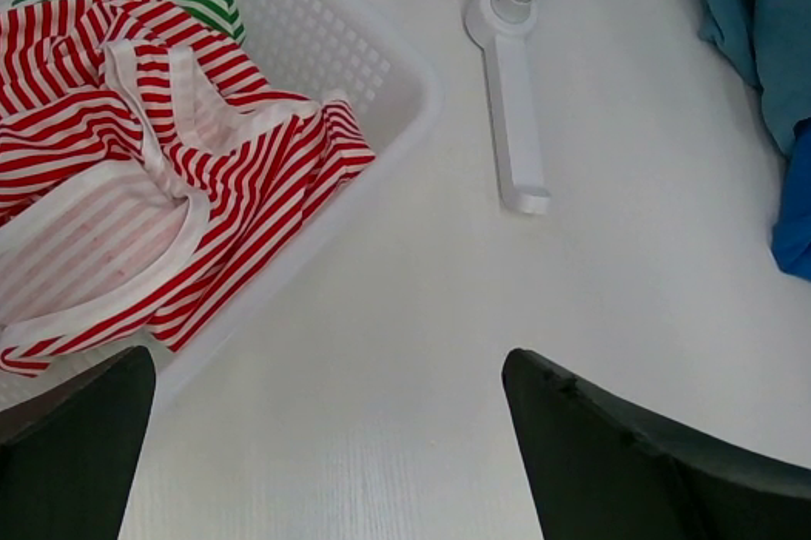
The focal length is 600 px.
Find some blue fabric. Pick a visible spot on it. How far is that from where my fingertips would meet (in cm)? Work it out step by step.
Where the fingertips would meet: pixel (333, 363), depth ≈ 14.9 cm
Blue fabric: pixel (804, 229), depth ≈ 50.4 cm
Ahead = object depth - fingertip depth = 50.4 - 14.9 = 35.5 cm
Right of the fingertips ≈ 39.4 cm
Down from the fingertips ≈ -6.7 cm
Straight-line distance = √(ahead² + right² + down²) = √(35.5² + 39.4² + (-6.7)²) = 53.5 cm
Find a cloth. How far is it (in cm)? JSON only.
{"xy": [73, 85], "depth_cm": 34.1}
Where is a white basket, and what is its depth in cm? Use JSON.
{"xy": [316, 39], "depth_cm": 41.1}
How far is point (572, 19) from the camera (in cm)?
55.3
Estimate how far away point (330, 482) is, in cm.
40.3
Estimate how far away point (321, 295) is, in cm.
43.8
